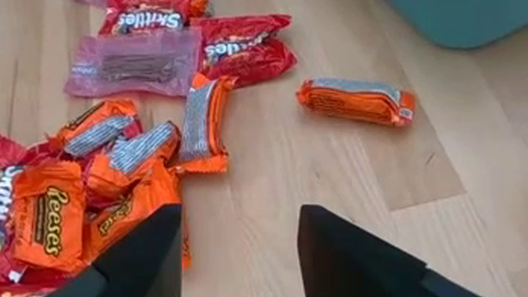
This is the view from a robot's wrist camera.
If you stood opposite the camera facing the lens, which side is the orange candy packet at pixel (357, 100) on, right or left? left
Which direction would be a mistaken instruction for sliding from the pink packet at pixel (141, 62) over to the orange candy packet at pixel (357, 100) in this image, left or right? left
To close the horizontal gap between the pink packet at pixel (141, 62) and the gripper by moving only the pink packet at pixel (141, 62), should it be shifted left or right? right
